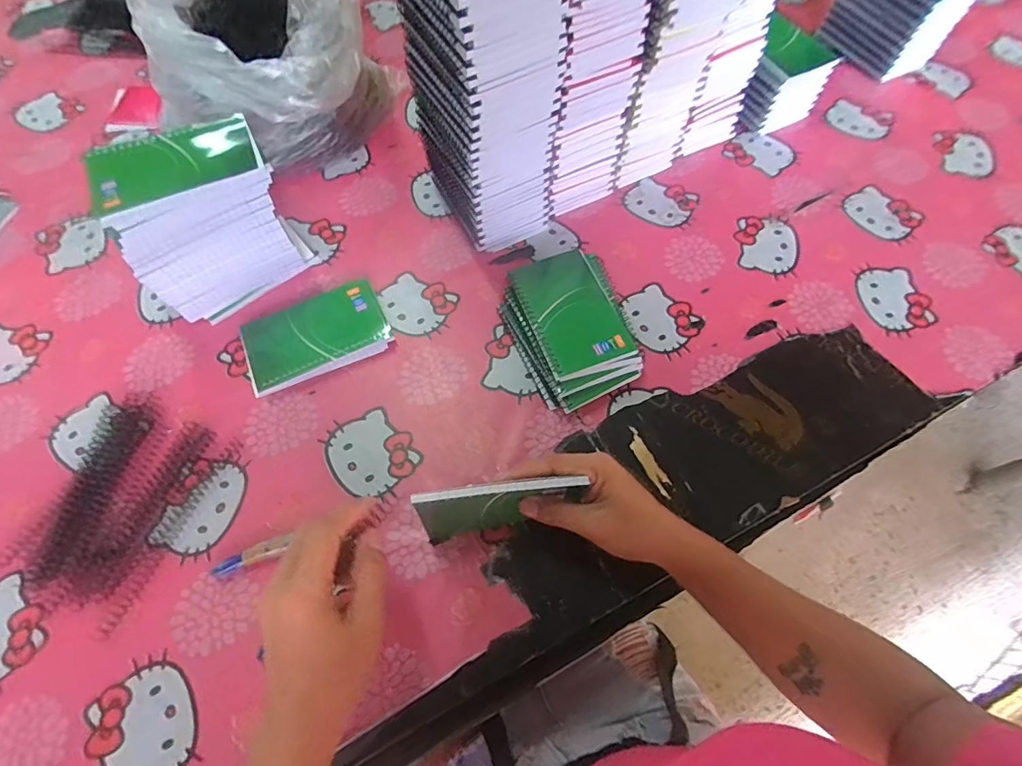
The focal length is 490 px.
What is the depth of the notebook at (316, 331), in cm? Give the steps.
Endpoints: (246, 363), (383, 310)
Actual size: about 14.7 cm
Size in the image = sqrt((383 - 246)^2 + (363 - 310)^2) = 147 px
Depth = focal length * actual size / size in the image = 490 * 14.7 / 147 = 49.0 cm
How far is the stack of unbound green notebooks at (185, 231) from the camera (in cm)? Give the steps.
Endpoints: (125, 139), (221, 320)
Actual size: about 19.7 cm
Size in the image = sqrt((221 - 125)^2 + (320 - 139)^2) = 205 px
Depth = focal length * actual size / size in the image = 490 * 19.7 / 205 = 47.1 cm
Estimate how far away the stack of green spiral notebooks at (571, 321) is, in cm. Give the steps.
Endpoints: (535, 261), (601, 396)
Actual size: about 14.8 cm
Size in the image = sqrt((601 - 535)^2 + (396 - 261)^2) = 150 px
Depth = focal length * actual size / size in the image = 490 * 14.8 / 150 = 48.3 cm
